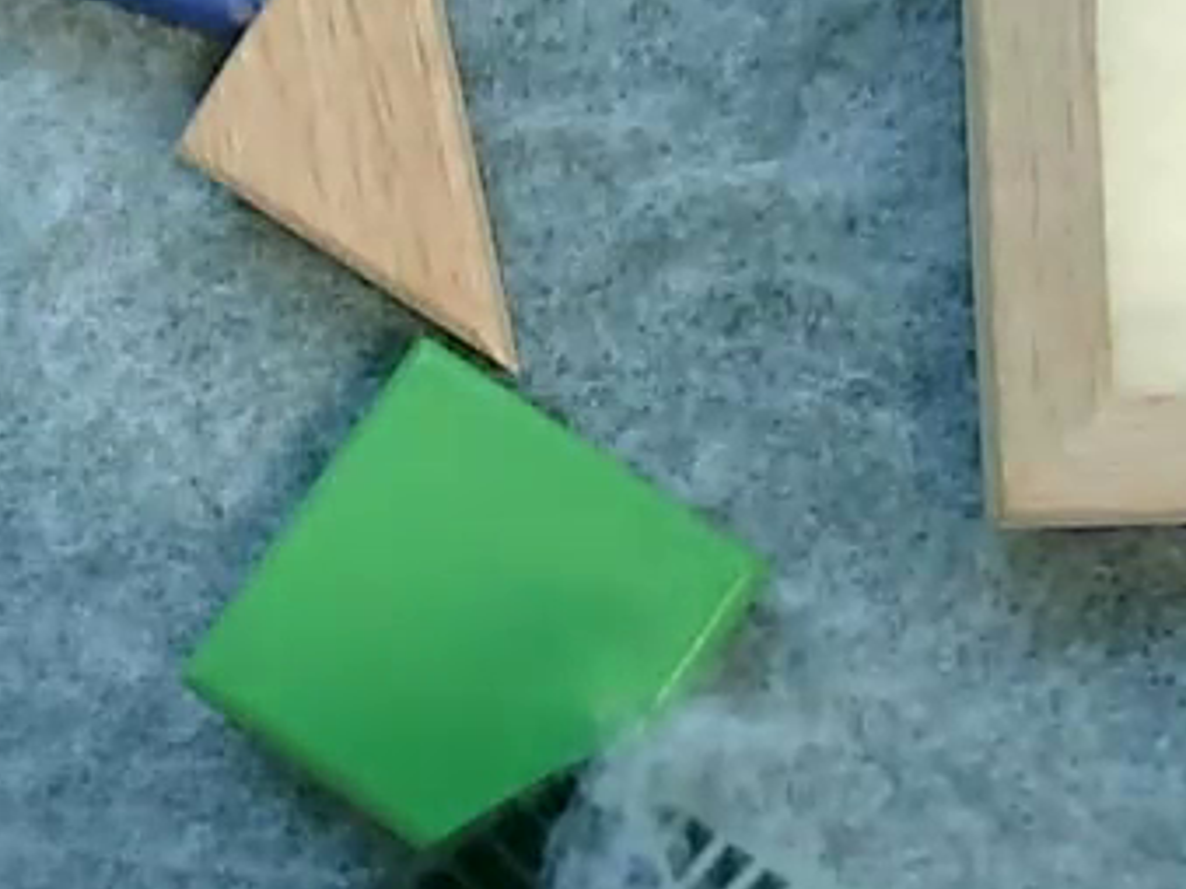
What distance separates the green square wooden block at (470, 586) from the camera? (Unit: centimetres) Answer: 12.9 centimetres.
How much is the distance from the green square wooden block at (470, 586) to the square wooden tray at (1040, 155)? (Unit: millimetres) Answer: 59 millimetres.
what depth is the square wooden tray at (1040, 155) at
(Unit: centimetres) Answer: 13.0 centimetres.
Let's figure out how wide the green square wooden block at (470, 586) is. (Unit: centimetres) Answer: 3.3 centimetres.
